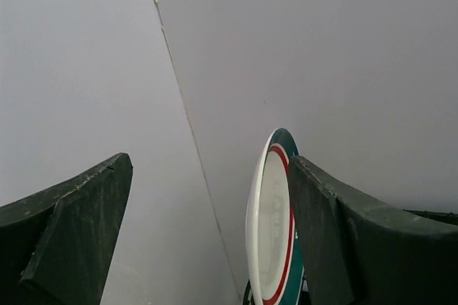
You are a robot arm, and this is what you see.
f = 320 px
the plate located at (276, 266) depth (from camera) ... 0.352 metres
lateral move to align with the plate ... right 0.067 metres
